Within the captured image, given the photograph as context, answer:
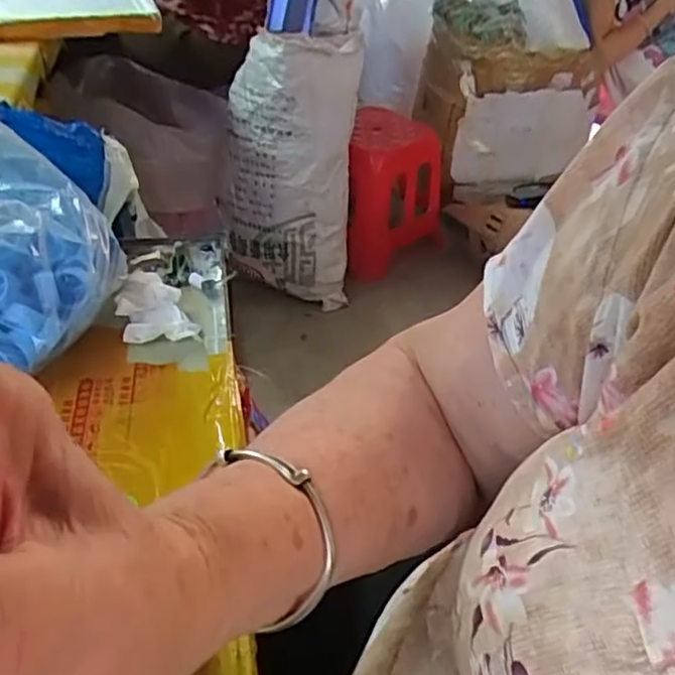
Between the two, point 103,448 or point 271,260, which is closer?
point 103,448

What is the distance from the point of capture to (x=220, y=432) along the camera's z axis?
0.41 metres

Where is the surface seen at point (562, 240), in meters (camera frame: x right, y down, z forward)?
(0.084, -0.036, 0.247)

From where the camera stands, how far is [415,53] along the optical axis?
2.46m

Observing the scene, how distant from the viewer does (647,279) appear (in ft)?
0.68

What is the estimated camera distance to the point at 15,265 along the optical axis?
39.4cm

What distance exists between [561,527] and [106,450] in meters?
0.28

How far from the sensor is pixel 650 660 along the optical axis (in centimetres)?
17.0

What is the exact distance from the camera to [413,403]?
0.965 ft

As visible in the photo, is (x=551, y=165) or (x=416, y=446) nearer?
(x=416, y=446)

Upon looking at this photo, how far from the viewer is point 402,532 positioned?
0.27 m

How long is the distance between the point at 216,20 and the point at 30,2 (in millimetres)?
389

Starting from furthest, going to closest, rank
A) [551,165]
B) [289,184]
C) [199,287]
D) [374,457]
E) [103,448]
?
[551,165] > [289,184] > [199,287] > [103,448] > [374,457]

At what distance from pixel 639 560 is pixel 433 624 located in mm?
135

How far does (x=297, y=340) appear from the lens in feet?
5.31

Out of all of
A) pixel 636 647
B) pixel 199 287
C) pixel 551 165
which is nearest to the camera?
pixel 636 647

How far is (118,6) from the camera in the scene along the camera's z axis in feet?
3.84

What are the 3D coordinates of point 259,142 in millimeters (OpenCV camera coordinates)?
(-166, -415, 1403)

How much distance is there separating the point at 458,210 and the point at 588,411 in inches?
69.02

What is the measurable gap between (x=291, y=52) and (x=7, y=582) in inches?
51.23

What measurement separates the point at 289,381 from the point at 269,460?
1.26 metres

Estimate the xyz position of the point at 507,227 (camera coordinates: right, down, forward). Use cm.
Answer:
(43.6, -28.4, 169.3)
